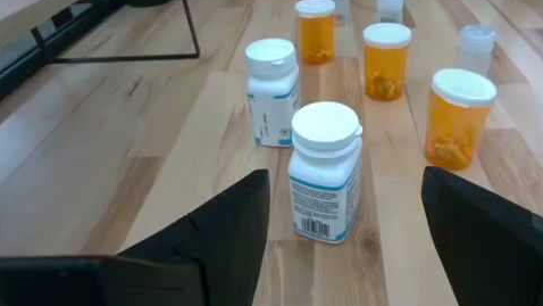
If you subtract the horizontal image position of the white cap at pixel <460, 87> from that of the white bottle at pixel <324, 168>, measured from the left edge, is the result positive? No.
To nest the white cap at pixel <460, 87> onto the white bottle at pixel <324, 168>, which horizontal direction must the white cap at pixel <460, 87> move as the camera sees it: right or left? Left.
